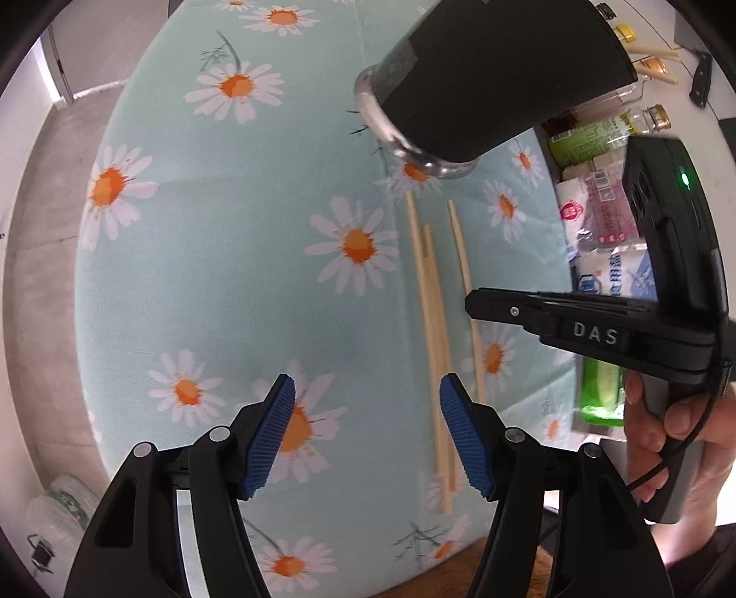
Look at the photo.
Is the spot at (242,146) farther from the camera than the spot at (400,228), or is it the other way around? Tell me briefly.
Probably the spot at (400,228).

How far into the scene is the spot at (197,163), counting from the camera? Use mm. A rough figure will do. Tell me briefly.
115 mm.

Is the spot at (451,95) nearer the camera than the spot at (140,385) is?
no

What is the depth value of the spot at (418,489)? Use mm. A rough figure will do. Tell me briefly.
It's about 165 mm away.

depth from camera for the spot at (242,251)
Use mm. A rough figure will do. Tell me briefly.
Its depth is about 126 mm.

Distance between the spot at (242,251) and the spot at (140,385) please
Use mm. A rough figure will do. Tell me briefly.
That's roughly 84 mm.

